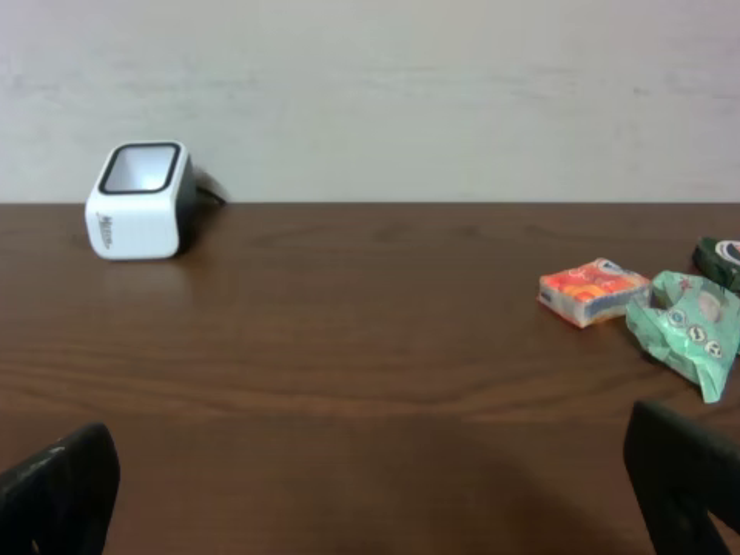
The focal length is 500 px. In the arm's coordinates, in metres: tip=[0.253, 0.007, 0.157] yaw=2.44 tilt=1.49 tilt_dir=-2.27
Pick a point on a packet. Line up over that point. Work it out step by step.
Packet: pixel (689, 332)
Going straight down, the gripper lands: below the picture
Offset right in the picture: about 0.224 m
Offset up in the picture: about 0.214 m
Picture right, in the arm's axes = (cos(yaw), sin(yaw)) = (cos(2.44), sin(2.44)) = (-0.764, 0.645)
Picture up, in the arm's axes = (-sin(yaw), cos(yaw)) = (-0.645, -0.764)
Move = offset right * picture right + offset up * picture up = 0.224 * (-0.764, 0.645) + 0.214 * (-0.645, -0.764) = (-0.309, -0.019) m
Target = tip + move = (0.253, 0.007) + (-0.309, -0.019) = (-0.056, -0.012) m
Distance to move = sqrt((-0.309)^2 + (-0.019)^2) = 0.310 m
Lined up already (within 0.02 m)? 0.310 >= 0.02, so no
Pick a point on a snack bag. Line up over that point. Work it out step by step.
Snack bag: pixel (586, 292)
Going straight down, the gripper lands: below the picture
Offset right in the picture: about 0.175 m
Offset up in the picture: about 0.271 m
Picture right, in the arm's axes = (cos(yaw), sin(yaw)) = (cos(2.44), sin(2.44)) = (-0.764, 0.645)
Picture up, in the arm's axes = (-sin(yaw), cos(yaw)) = (-0.645, -0.764)
Move = offset right * picture right + offset up * picture up = 0.175 * (-0.764, 0.645) + 0.271 * (-0.645, -0.764) = (-0.308, -0.094) m
Target = tip + move = (0.253, 0.007) + (-0.308, -0.094) = (-0.055, -0.087) m
Distance to move = sqrt((-0.308)^2 + (-0.094)^2) = 0.322 m
Lined up already (within 0.02 m)? 0.322 >= 0.02, so no
